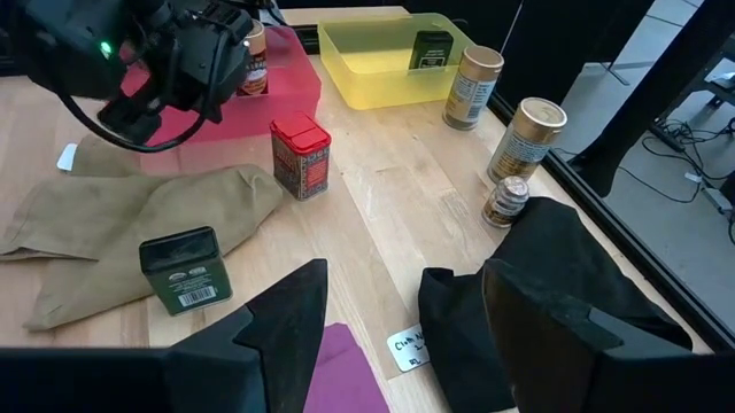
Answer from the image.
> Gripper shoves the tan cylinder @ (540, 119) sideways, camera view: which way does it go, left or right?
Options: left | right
right
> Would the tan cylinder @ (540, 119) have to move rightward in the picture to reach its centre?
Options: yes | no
no
